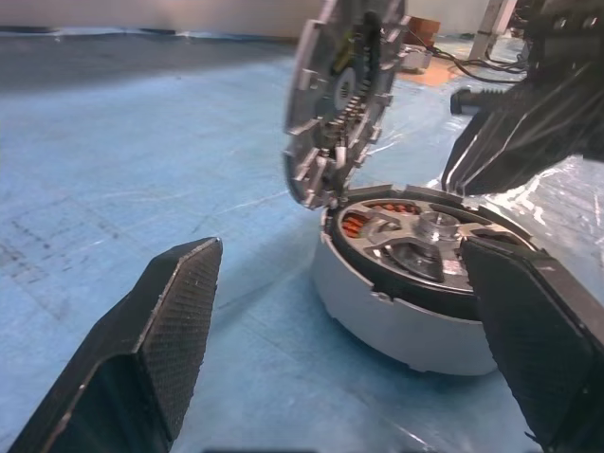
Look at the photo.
<question>What depth does the camera see the spoked rotor near x=416, y=247 at? Round it.</question>
<answer>13 centimetres.</answer>
<question>What depth does the camera see the point at x=23, y=285 at? Round it.</question>
<answer>14 centimetres.</answer>
<question>What depth does the camera see the point at x=314, y=100 at? Round it.</question>
<answer>12 centimetres.</answer>
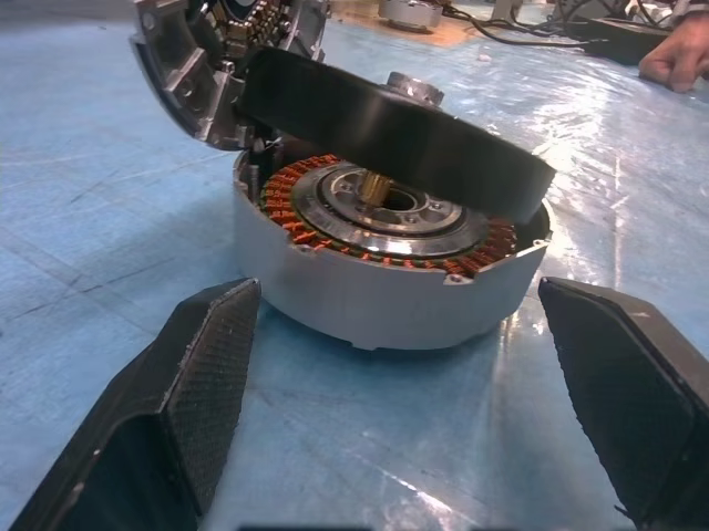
<question>What depth does the camera see the motor housing near x=377, y=292 at? Round it.</question>
<answer>10 centimetres.</answer>
<question>What depth does the camera see the point at x=514, y=454 at? Round it.</question>
<answer>9 centimetres.</answer>
<question>What depth does the camera see the point at x=406, y=147 at? Round it.</question>
<answer>8 centimetres.</answer>
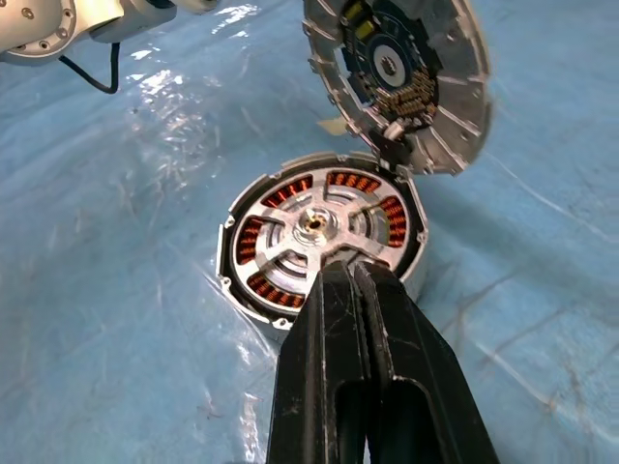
<question>What depth does the camera see the housing near x=250, y=295 at? Round it.</question>
<answer>15 centimetres.</answer>
<question>What depth does the camera see the spoked rotor near x=287, y=227 at? Round it.</question>
<answer>17 centimetres.</answer>
<question>What depth does the camera see the finned lid near x=406, y=68 at? Round it.</question>
<answer>13 centimetres.</answer>
